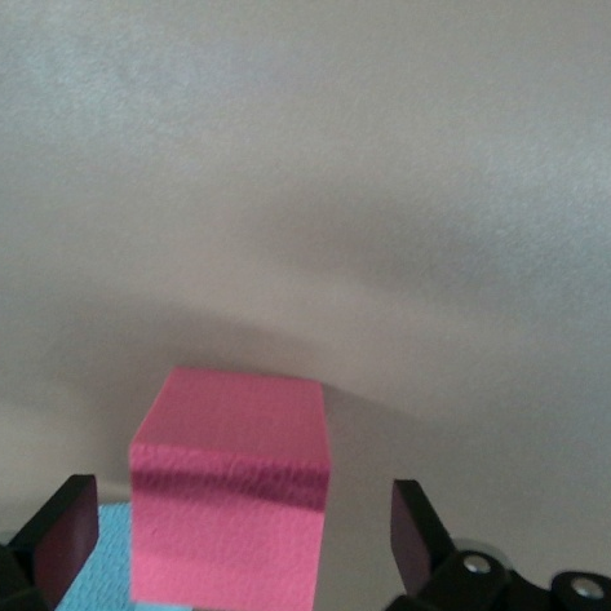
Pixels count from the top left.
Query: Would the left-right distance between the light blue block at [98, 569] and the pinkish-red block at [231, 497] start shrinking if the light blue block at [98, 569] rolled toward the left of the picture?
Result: No
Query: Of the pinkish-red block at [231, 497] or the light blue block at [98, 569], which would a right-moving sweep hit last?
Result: The pinkish-red block
